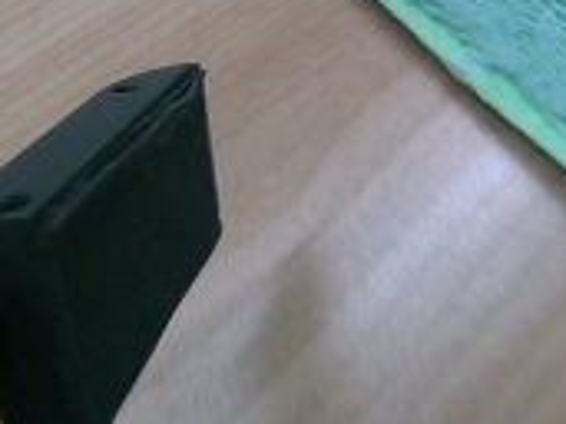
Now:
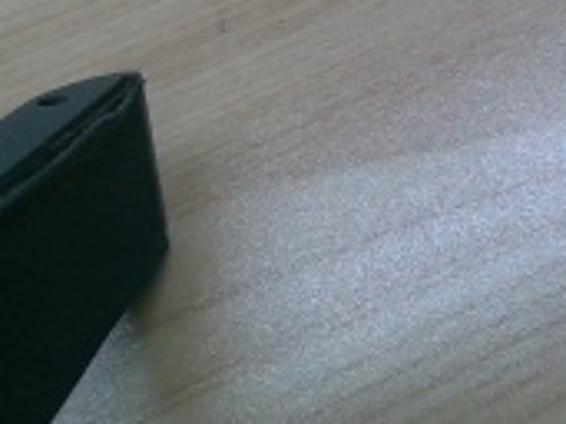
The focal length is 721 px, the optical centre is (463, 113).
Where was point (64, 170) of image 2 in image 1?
on the gripper
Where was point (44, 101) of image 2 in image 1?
on the gripper
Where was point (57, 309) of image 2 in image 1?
on the gripper
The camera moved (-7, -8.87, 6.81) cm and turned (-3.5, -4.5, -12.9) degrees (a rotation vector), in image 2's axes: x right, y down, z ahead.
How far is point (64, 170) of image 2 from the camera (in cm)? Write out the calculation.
Match in image 1: it moves with the camera, so can't triangulate
Depth by eye ≈ 6.6 cm
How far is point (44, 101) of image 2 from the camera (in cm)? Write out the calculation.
Match in image 1: it moves with the camera, so can't triangulate
Depth by eye ≈ 7.5 cm
